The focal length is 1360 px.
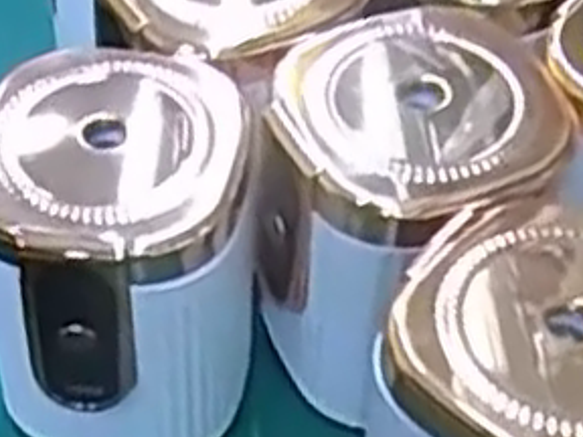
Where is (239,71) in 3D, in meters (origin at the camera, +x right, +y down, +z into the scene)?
(-0.011, -0.031, 0.287)

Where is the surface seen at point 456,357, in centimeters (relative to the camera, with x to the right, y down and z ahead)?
(2.7, 2.3, 23.4)

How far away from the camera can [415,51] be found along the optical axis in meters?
0.283

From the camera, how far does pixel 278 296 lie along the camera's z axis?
291mm

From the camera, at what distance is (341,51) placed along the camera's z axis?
0.279m

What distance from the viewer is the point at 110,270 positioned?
0.249 meters

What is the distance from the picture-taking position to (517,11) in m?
0.298

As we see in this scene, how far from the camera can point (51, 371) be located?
267 millimetres

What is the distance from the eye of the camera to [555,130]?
0.269 m

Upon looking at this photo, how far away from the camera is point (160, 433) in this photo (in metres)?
0.293

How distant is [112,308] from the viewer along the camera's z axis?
0.257m

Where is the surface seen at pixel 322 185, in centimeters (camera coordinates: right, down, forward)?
(0.6, -0.6, 26.1)
